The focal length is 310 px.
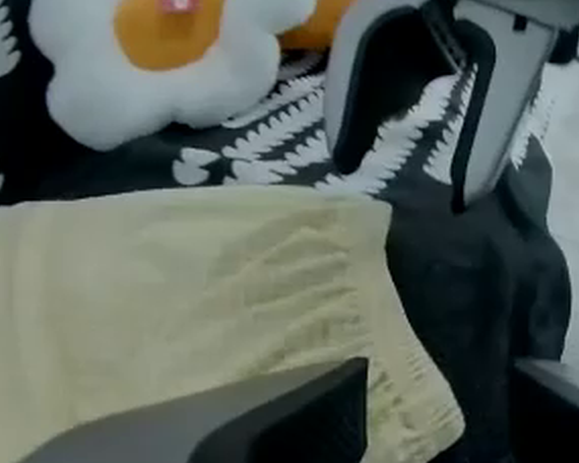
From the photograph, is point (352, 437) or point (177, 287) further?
point (177, 287)

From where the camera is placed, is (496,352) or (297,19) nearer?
(496,352)

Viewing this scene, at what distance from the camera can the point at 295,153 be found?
12.06 inches

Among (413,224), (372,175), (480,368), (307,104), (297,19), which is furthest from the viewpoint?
(307,104)

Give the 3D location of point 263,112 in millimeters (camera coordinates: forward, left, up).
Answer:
(383, 38, 143)

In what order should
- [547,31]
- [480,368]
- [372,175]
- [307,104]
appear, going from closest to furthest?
[547,31], [480,368], [372,175], [307,104]

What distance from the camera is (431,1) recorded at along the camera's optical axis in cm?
11.7

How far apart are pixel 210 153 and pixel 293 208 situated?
12.1cm

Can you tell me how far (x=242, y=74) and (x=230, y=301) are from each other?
11.09 inches

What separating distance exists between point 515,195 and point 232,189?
0.241 m

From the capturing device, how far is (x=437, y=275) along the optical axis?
183 millimetres

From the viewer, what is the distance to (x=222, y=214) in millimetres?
211

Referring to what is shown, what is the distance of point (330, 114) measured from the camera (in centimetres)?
16.1

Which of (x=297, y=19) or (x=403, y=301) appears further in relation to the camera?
(x=297, y=19)

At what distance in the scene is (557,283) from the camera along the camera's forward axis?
160mm

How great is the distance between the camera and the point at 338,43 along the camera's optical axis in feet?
0.494

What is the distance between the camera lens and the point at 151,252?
20.3cm

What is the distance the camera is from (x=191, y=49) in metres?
0.337

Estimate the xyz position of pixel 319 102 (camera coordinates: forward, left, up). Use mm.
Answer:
(388, -31, 166)

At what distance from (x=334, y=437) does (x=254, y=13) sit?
15.17 inches

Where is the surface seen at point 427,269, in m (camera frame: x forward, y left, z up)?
(0.187, -0.088, -0.026)

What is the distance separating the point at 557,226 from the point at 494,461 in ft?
2.930

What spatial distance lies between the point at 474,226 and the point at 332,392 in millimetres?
182
